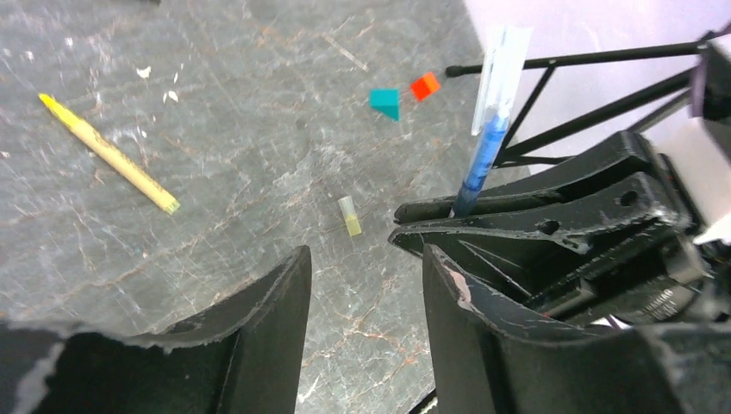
Q1. How far should the hand move laterally to line up with the small yellowish cap?
A1. left 1.9 centimetres

Q2. What distance separates the small yellowish cap from the camera?
(1) 169.6 centimetres
(2) 78.7 centimetres
(3) 365.4 centimetres
(4) 36.5 centimetres
A2. 4

Q3. In this picture, the tan-yellow pen is left of the gripper or right?
(1) right
(2) left
A3. 2

Q4. What forward advance puts the fingertips level with the tan-yellow pen?
(1) 2.9 centimetres
(2) 19.8 centimetres
(3) 5.5 centimetres
(4) 10.5 centimetres
A4. 4

